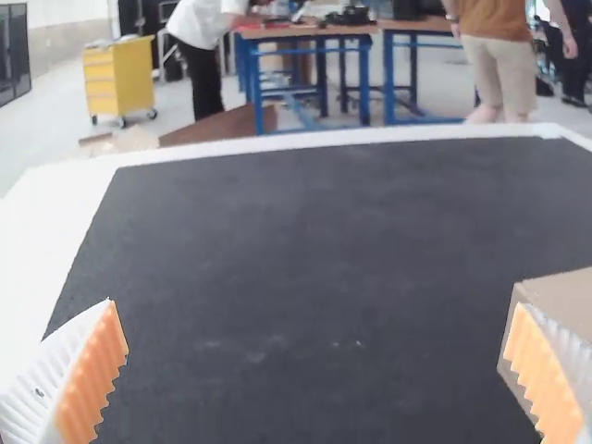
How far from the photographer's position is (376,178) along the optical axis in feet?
2.639

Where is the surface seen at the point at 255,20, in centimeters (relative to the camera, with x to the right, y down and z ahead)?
(-37.8, -125.4, 279.3)

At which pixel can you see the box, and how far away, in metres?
(557, 296), 0.344 metres

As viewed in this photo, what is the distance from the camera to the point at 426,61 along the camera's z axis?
6691 mm

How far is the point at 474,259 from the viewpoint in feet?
1.847

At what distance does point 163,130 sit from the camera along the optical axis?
4.035 metres

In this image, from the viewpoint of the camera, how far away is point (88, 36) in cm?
577.3

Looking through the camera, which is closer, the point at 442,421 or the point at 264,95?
the point at 442,421

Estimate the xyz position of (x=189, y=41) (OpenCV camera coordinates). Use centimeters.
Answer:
(-80.5, -117.7, 287.4)

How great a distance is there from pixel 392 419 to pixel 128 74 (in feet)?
14.872

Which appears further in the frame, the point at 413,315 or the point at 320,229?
the point at 320,229

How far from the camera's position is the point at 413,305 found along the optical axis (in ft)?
1.580

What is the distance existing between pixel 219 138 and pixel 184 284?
2.530 m

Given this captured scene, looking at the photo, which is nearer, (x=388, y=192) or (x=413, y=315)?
(x=413, y=315)

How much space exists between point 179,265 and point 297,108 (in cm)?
330.1

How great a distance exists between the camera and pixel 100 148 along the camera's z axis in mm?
3641

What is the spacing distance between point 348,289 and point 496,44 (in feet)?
6.316

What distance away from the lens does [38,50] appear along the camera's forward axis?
5081 mm
